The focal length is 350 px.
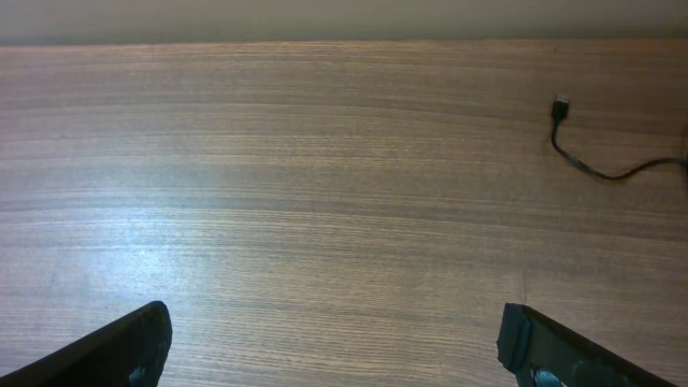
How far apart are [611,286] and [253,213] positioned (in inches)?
14.20

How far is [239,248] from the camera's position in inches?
14.36

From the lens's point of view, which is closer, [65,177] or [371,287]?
[371,287]

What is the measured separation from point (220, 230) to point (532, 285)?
0.32 meters

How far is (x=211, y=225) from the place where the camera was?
375mm

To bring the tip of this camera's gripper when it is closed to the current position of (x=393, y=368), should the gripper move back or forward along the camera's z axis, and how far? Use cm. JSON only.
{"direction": "forward", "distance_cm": 22.2}

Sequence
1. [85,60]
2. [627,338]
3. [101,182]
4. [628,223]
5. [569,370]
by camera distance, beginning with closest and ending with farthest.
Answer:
[569,370]
[627,338]
[628,223]
[101,182]
[85,60]

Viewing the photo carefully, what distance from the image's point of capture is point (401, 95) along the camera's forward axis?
1.358 feet

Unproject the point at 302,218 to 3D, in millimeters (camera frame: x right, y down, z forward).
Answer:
(-40, 28, 371)

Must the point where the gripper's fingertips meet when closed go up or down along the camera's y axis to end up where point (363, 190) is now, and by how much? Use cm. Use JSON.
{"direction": "up", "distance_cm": 3.7}

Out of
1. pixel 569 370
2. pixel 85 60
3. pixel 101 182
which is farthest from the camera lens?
pixel 85 60

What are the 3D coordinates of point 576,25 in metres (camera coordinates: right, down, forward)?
(0.288, -0.205, 0.421)

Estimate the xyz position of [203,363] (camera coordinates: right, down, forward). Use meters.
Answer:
(-0.130, 0.163, 0.329)

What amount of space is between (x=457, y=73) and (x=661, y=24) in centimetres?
24.8

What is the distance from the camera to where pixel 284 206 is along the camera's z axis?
14.83 inches

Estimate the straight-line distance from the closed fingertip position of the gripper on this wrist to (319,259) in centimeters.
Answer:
26.3

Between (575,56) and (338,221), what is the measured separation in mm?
349

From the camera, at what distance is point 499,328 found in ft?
1.07

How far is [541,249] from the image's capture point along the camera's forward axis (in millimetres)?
343

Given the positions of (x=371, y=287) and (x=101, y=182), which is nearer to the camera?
(x=371, y=287)

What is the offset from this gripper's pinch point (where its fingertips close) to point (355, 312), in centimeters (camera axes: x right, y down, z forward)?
(1.5, 8.0, 24.1)

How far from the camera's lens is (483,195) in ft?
1.20

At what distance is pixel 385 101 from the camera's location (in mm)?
413

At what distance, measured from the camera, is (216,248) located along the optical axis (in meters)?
0.37

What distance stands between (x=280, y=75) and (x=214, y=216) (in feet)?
0.63

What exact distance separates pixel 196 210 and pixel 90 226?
0.397ft
